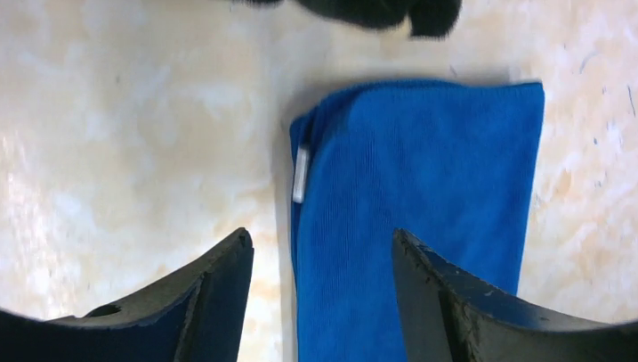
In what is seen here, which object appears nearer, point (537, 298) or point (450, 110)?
point (450, 110)

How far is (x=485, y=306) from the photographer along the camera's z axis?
0.076m

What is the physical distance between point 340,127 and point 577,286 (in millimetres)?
249

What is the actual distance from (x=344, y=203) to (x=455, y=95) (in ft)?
0.281

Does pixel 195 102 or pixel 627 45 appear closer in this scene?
pixel 195 102

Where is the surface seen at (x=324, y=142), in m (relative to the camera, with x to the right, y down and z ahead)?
(0.003, -0.019, 0.195)

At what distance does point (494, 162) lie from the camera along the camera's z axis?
0.241 metres

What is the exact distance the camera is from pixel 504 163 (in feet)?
0.797

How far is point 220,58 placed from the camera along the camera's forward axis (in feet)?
0.620

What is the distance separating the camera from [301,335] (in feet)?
0.756

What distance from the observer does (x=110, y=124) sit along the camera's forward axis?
0.182 metres

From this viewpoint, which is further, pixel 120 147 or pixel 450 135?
pixel 450 135

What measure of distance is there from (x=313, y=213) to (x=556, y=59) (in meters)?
0.186

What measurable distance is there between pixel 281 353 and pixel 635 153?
0.296 metres

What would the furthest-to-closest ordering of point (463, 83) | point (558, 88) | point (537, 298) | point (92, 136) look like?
point (537, 298) > point (558, 88) > point (463, 83) > point (92, 136)

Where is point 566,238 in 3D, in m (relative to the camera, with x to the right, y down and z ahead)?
(0.187, 0.043, 0.285)

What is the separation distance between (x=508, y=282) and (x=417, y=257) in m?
0.195

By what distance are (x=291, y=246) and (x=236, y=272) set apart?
10.1cm

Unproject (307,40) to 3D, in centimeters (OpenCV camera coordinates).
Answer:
(-0.6, -7.2, 19.9)

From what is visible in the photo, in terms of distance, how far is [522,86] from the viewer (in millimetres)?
223

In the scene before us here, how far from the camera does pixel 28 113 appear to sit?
6.76 inches

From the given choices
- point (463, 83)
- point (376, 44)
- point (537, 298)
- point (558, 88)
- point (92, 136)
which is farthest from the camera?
point (537, 298)

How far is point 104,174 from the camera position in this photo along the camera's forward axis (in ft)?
0.612
